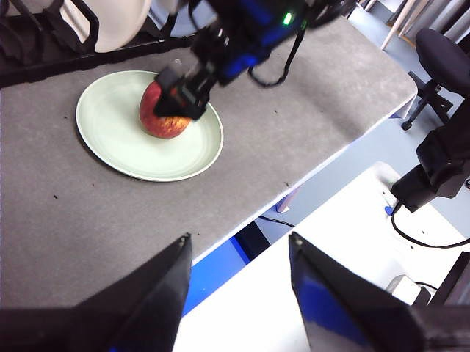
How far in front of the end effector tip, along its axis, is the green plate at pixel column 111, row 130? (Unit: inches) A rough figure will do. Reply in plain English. Counting only the direction the gripper points, the green plate at pixel column 111, row 130 is ahead of the jaw tips by 13 in.
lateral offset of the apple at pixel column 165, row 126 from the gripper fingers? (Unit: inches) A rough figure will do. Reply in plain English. The lateral move that lines the hand up with the apple at pixel column 165, row 126 is 4 in left.
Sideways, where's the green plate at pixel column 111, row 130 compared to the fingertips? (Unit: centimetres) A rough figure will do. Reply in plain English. I need to move sideways to line up with the green plate at pixel column 111, row 130, and the move is 18 cm left.
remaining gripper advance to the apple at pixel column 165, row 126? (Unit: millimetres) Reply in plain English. The approach depth from the fingertips to the apple at pixel column 165, row 126 is about 330 mm.
